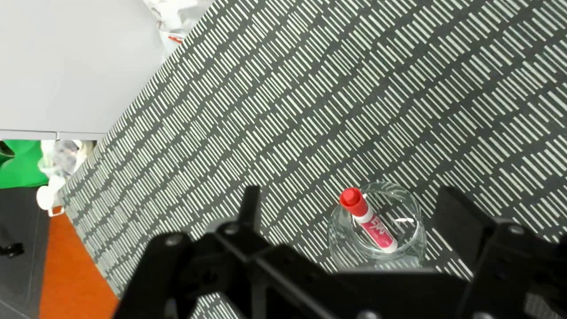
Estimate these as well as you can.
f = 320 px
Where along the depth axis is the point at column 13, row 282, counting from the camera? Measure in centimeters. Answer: 150.9 centimeters
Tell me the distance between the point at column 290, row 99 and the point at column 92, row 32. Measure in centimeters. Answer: 71.7 centimeters
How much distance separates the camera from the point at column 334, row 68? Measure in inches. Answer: 14.0 inches
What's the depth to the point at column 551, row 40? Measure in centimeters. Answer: 28.6 centimeters
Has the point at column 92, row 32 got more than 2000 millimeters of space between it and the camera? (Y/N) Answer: N
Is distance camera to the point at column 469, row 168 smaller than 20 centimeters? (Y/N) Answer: N
